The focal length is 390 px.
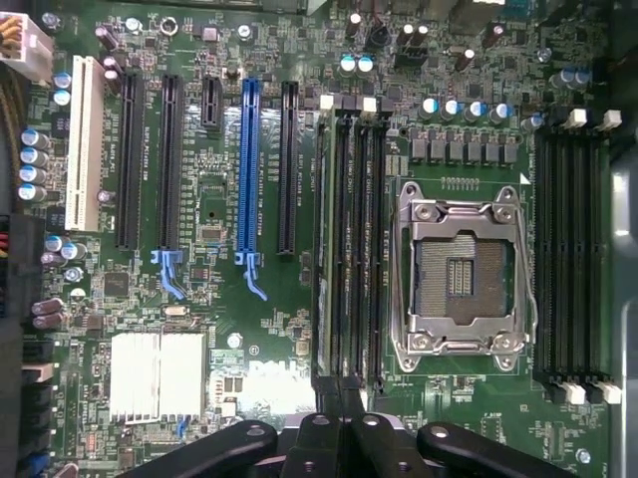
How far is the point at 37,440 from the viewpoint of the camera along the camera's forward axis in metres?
0.194

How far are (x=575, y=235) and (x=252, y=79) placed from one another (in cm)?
19.8

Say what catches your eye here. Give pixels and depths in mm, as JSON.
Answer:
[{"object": "motherboard", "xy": [249, 330], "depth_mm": 208}, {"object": "processor socket", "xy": [461, 274], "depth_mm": 216}]

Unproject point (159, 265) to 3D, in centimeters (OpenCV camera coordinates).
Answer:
(-8.3, 1.1, 20.6)

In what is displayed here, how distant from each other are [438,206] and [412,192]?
0.016 meters

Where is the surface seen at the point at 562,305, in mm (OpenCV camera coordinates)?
(138, 35, 219)

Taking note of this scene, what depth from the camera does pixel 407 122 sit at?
21.9 cm

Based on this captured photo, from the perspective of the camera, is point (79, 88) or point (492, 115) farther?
point (492, 115)

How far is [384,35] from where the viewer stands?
20.3 centimetres

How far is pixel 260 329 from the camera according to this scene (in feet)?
0.685

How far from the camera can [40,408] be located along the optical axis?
0.640 feet

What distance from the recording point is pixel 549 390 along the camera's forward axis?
0.209 meters

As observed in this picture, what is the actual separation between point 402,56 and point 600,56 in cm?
12.5

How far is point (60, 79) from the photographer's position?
197 millimetres

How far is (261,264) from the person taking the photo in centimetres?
21.0

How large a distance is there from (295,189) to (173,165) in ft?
0.214
